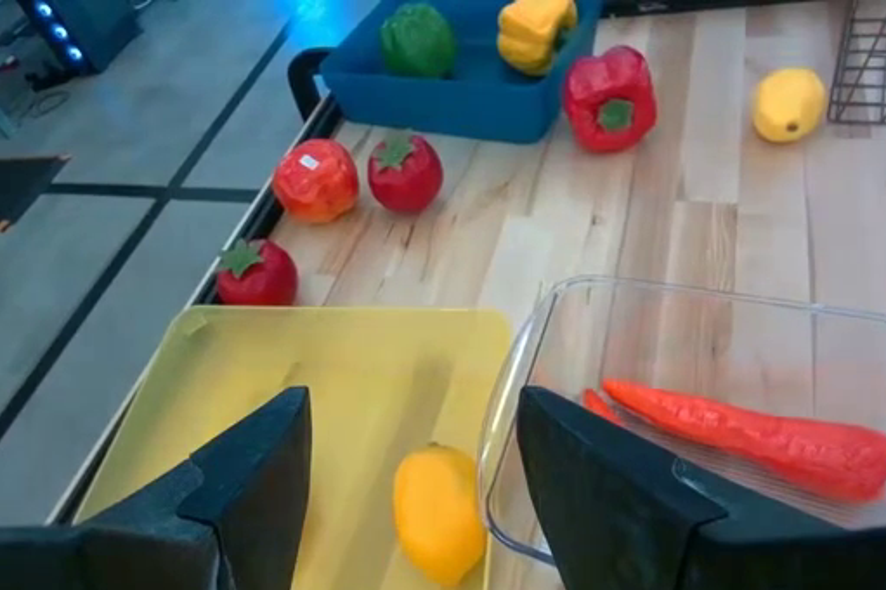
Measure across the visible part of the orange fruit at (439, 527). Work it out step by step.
True span ≈ 8.0 cm
Edge pixels: (426, 444), (450, 588)
Span in pixels = √((450 - 426)² + (588 - 444)²) = 146 px
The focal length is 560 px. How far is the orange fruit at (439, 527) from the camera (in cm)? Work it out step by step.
Distance from the camera = focal length · true span / span in pixels = 560 · 8.0 / 146 = 30.7 cm
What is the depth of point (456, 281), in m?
0.464
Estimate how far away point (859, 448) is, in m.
0.280
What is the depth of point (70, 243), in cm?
217.1
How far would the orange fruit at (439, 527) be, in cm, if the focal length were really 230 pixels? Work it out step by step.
Distance from the camera = focal length · true span / span in pixels = 230 · 8.0 / 146 = 12.6 cm
